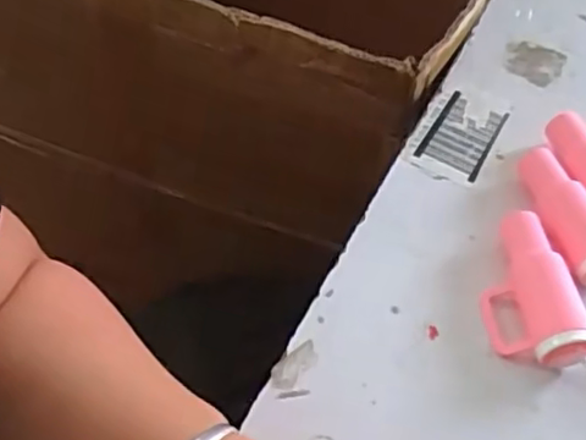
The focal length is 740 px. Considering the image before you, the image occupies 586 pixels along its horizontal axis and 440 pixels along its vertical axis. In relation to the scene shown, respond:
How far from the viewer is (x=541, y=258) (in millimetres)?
370

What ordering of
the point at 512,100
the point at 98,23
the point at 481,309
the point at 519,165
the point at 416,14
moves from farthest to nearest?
the point at 416,14 > the point at 98,23 > the point at 512,100 > the point at 519,165 > the point at 481,309

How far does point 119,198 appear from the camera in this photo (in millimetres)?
661

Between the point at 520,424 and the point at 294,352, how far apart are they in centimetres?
11.2

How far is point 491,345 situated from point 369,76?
201 mm

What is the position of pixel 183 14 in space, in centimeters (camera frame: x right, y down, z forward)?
(-7.4, -13.9, 50.3)

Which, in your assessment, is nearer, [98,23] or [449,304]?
[449,304]

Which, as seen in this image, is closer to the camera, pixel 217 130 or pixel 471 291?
pixel 471 291

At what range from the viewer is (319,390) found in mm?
348

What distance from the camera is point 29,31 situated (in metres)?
0.57

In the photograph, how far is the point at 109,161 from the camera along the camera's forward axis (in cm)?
64.2

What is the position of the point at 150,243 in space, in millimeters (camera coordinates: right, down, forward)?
(-129, 22, 675)

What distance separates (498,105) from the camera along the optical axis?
479 millimetres

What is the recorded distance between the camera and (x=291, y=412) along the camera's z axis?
13.37 inches

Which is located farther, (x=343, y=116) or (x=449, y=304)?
(x=343, y=116)

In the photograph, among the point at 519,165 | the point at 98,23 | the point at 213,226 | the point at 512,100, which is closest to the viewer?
the point at 519,165

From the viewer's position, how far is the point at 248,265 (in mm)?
656

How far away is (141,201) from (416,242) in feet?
1.06

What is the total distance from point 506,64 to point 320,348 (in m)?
0.26

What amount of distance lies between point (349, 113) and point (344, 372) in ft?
0.72

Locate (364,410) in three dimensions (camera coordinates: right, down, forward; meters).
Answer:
(0.033, 0.089, 0.344)

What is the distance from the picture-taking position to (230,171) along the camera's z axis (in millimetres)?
605

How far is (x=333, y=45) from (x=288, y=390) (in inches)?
9.27
